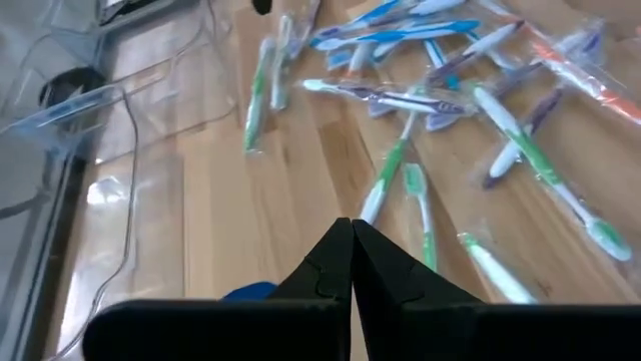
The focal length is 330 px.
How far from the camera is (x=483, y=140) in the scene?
0.992 feet

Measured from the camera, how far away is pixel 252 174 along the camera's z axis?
360 mm

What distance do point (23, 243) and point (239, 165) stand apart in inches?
10.45

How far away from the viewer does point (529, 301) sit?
22.8cm

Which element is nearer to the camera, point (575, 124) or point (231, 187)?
point (575, 124)

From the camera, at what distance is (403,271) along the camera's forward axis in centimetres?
7.0

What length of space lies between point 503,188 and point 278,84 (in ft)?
0.913

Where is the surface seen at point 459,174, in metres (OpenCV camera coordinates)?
(0.125, -0.008, 0.296)

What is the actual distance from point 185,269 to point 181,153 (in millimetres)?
156

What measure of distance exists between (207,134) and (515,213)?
0.350m

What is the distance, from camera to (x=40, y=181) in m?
0.416

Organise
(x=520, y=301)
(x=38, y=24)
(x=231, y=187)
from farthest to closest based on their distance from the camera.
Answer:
(x=38, y=24)
(x=231, y=187)
(x=520, y=301)

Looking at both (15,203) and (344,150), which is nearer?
(344,150)

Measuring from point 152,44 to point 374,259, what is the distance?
2.096 ft

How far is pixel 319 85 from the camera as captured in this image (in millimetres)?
377

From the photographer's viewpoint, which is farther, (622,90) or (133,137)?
(133,137)

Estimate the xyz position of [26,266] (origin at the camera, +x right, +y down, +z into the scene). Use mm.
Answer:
(-328, 92, 356)

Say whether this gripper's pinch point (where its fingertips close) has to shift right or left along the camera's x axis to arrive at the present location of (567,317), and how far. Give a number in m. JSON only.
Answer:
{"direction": "right", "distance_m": 0.016}

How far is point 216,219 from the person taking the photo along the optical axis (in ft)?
1.129

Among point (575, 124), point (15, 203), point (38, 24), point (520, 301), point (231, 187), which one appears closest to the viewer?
point (520, 301)

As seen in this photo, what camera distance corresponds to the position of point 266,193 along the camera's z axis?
1.125ft

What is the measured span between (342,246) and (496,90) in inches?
12.39

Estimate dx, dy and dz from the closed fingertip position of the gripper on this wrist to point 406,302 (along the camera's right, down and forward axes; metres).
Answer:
(0.005, 0.002, -0.051)

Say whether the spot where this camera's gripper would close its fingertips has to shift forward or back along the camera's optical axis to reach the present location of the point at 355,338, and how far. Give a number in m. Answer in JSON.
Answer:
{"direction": "forward", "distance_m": 0.142}

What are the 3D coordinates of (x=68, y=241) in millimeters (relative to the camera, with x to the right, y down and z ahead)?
(-305, 69, 385)

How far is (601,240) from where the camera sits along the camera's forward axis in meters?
0.235

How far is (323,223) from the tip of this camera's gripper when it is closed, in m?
0.199
